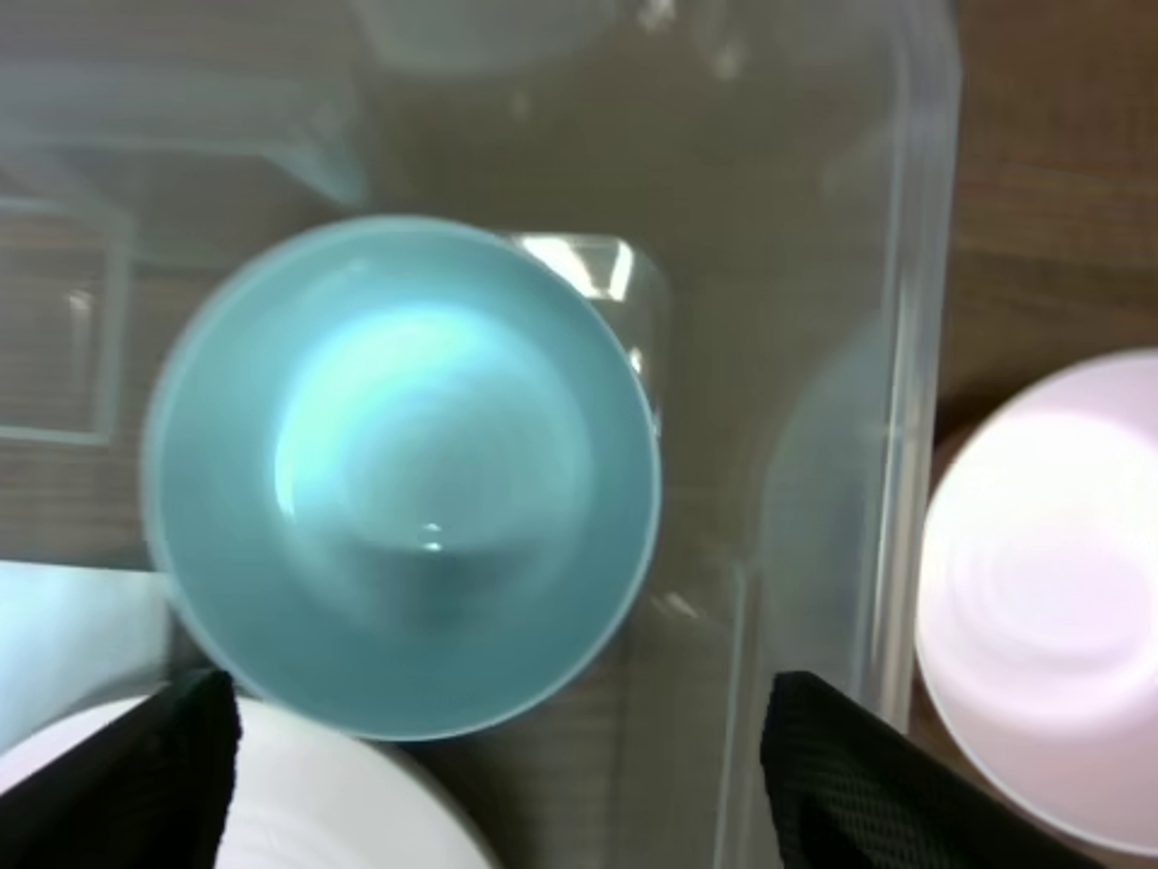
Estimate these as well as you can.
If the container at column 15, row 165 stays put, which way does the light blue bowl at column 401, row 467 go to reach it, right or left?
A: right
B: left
B: left
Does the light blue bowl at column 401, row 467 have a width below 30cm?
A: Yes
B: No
A: Yes
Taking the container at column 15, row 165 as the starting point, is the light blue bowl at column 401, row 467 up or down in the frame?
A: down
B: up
A: down
